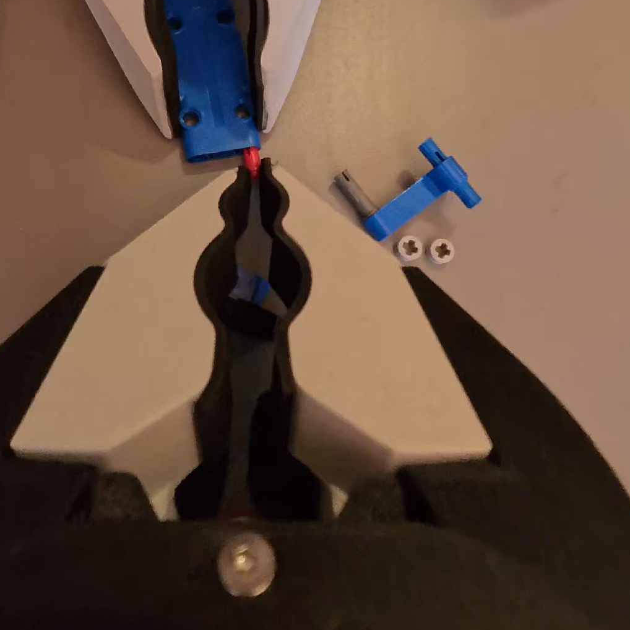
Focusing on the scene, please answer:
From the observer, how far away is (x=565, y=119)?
16.7 centimetres

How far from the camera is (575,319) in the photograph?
0.166 meters

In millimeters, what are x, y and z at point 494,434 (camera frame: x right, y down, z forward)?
(23, 14, 74)

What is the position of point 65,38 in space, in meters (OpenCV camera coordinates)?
(-0.079, -0.088, 0.136)

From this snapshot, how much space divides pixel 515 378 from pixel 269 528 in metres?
0.043

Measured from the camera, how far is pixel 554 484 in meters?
0.070

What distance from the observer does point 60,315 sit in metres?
0.080

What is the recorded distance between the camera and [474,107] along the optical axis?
162 mm

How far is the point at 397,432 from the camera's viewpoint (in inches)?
2.83

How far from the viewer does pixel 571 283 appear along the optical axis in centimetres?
16.6

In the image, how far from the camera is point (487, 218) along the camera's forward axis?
162 millimetres

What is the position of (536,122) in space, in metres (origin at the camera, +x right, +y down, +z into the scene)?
(0.073, -0.065, 0.166)

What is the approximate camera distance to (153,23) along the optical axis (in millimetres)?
112
